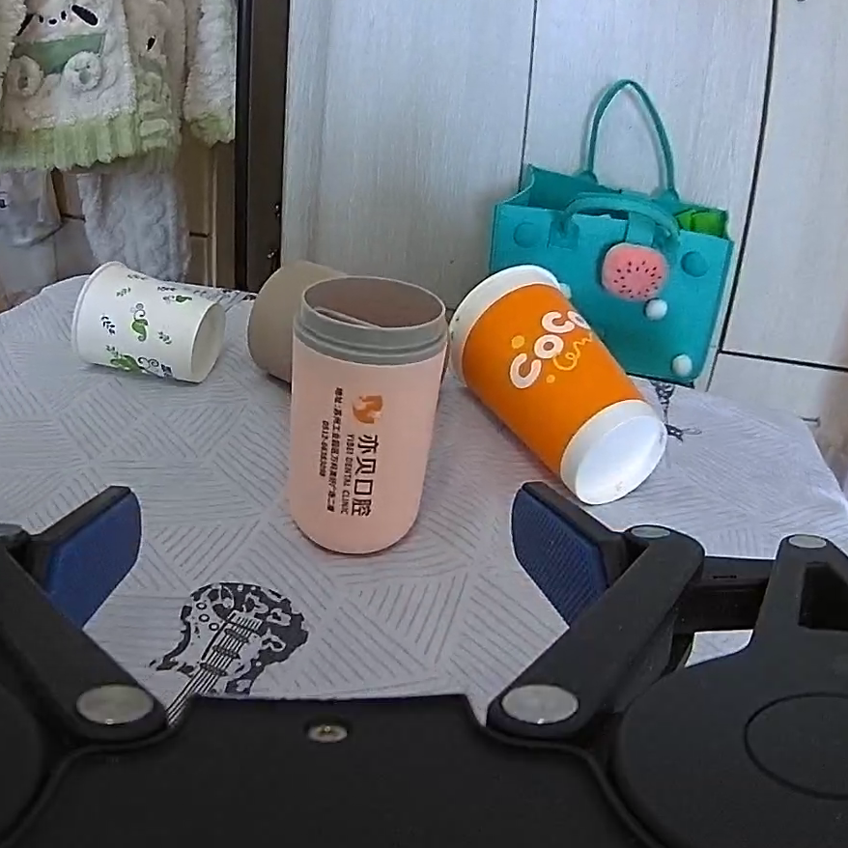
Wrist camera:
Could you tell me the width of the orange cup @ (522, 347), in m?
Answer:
approximately 0.070m
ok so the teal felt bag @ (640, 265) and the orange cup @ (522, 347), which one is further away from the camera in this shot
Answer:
the teal felt bag
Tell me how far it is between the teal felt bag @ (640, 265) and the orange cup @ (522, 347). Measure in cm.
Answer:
approximately 47.4cm
